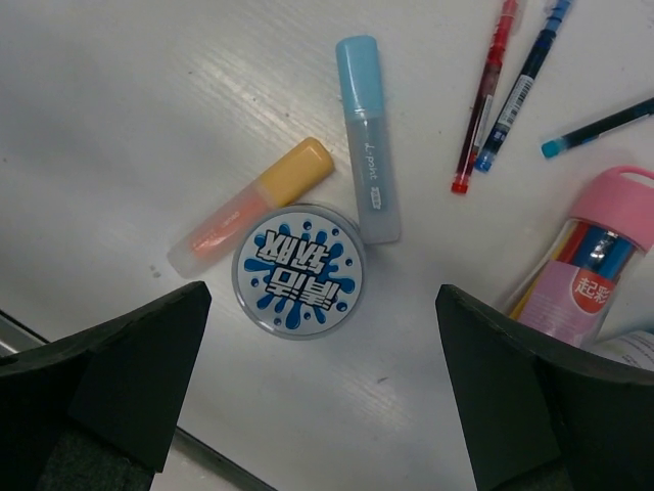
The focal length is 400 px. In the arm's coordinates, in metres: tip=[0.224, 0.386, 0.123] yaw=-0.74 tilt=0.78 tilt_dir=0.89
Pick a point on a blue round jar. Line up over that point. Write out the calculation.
Blue round jar: at (297, 271)
Spot straight below the gripper: (328, 277)
Offset right in the picture ≈ -0.014 m
Offset up in the picture ≈ 0.002 m
Picture right, in the arm's axes = (cos(yaw), sin(yaw)) = (cos(-0.74), sin(-0.74)) = (0.738, -0.674)
Picture up, in the arm's axes = (-sin(yaw), cos(yaw)) = (0.674, 0.738)
Move = offset right * picture right + offset up * picture up = -0.014 * (0.738, -0.674) + 0.002 * (0.674, 0.738) = (-0.009, 0.011) m
Target = tip + move = (0.224, 0.386) + (-0.009, 0.011) = (0.215, 0.397) m
Length of the move = sqrt((-0.009)^2 + 0.011^2) = 0.014 m
Lined up before the move (within 0.02 m)? 0.014 < 0.02, so yes
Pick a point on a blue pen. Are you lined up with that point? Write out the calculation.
Blue pen: at (521, 87)
Spot straight below the gripper: (328, 277)
Offset right in the picture ≈ 0.107 m
Offset up in the picture ≈ 0.101 m
Picture right, in the arm's axes = (cos(yaw), sin(yaw)) = (cos(-0.74), sin(-0.74)) = (0.738, -0.674)
Picture up, in the arm's axes = (-sin(yaw), cos(yaw)) = (0.674, 0.738)
Move = offset right * picture right + offset up * picture up = 0.107 * (0.738, -0.674) + 0.101 * (0.674, 0.738) = (0.147, 0.002) m
Target = tip + move = (0.224, 0.386) + (0.147, 0.002) = (0.371, 0.388) m
Length of the move = sqrt(0.147^2 + 0.002^2) = 0.147 m
Lined up (within 0.02 m)? 0.147 >= 0.02, so no
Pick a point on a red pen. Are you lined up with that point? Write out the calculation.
Red pen: at (485, 97)
Spot straight below the gripper: (328, 277)
Offset right in the picture ≈ 0.086 m
Offset up in the picture ≈ 0.095 m
Picture right, in the arm's axes = (cos(yaw), sin(yaw)) = (cos(-0.74), sin(-0.74)) = (0.738, -0.674)
Picture up, in the arm's axes = (-sin(yaw), cos(yaw)) = (0.674, 0.738)
Move = offset right * picture right + offset up * picture up = 0.086 * (0.738, -0.674) + 0.095 * (0.674, 0.738) = (0.127, 0.012) m
Target = tip + move = (0.224, 0.386) + (0.127, 0.012) = (0.351, 0.398) m
Length of the move = sqrt(0.127^2 + 0.012^2) = 0.128 m
Lined up (within 0.02 m)? 0.128 >= 0.02, so no
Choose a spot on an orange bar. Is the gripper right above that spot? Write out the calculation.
Orange bar: at (250, 208)
Spot straight below the gripper: (328, 277)
Offset right in the picture ≈ -0.050 m
Offset up in the picture ≈ 0.031 m
Picture right, in the arm's axes = (cos(yaw), sin(yaw)) = (cos(-0.74), sin(-0.74)) = (0.738, -0.674)
Picture up, in the arm's axes = (-sin(yaw), cos(yaw)) = (0.674, 0.738)
Move = offset right * picture right + offset up * picture up = -0.050 * (0.738, -0.674) + 0.031 * (0.674, 0.738) = (-0.016, 0.057) m
Target = tip + move = (0.224, 0.386) + (-0.016, 0.057) = (0.208, 0.443) m
Length of the move = sqrt((-0.016)^2 + 0.057^2) = 0.059 m
Lined up (within 0.02 m)? 0.059 >= 0.02, so no
